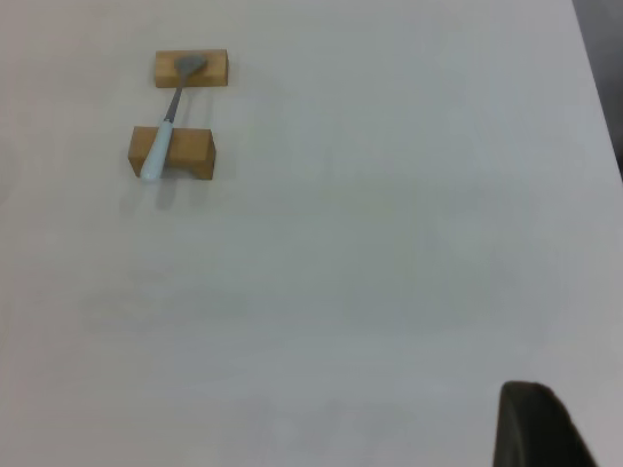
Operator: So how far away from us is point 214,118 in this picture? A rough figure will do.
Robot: Somewhere near 58 centimeters.
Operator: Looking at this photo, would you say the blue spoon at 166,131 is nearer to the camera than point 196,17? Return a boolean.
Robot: True
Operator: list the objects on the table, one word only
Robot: Utensil, blocks
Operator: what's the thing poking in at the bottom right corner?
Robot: It looks like a dark gripper finger, probably the robot's or hand-held gripper's own.
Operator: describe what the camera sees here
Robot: A utensil with a light blue handle rests across two brown wooden blocks on a pale, mostly empty tabletop, with a dark gripper part at the lower right.
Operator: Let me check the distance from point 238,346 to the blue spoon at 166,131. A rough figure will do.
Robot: approx 17 centimeters
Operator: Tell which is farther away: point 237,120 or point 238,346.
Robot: The more distant is point 237,120.
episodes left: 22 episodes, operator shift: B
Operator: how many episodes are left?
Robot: 22 episodes
